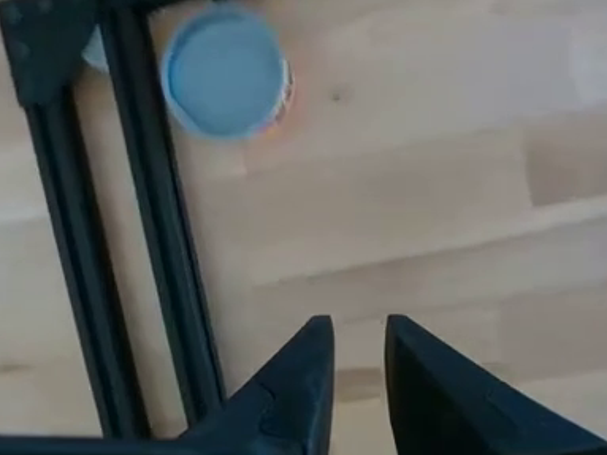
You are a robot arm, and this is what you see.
Q: how much up/down does the arm need to go, in the gripper's own frame, to face the small grey-topped metal can at 225,68 straight on
A: 53 mm up
Q: Please say if the small grey-topped metal can at 225,68 is on the left or right of the tool.
A: left
Q: How far in the gripper's pointing direction does the small grey-topped metal can at 225,68 lie beyond the fingertips?
A: 176 mm
